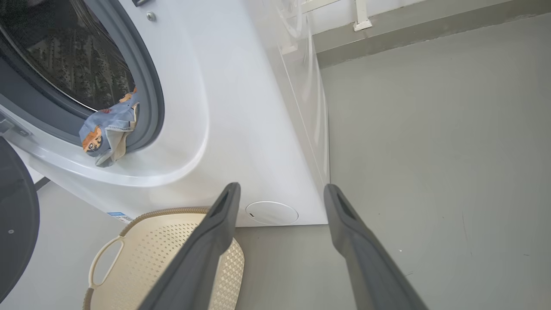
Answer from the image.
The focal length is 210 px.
> Pixel x=477, y=249 or pixel x=464, y=105: which one is nearer the camera?
Pixel x=477, y=249, it seems.
> Let me know the depth of pixel x=258, y=45. (in cm)
The depth is 18.8 cm.
> how far apart pixel x=465, y=128 and pixel x=505, y=38
(in cm)
Looks like 43.8 cm.
> How far are pixel x=258, y=45 and pixel x=396, y=236 from each other in cm?
Estimated: 40.4 cm.
> For this image, is pixel x=264, y=55 less than 8 cm away from the camera? (yes/no)
No.
> depth of pixel x=505, y=38
(in cm)
I'd estimate 62.1 cm.
> Which is farther out, pixel x=465, y=128 or pixel x=396, y=236?
I think pixel x=465, y=128.
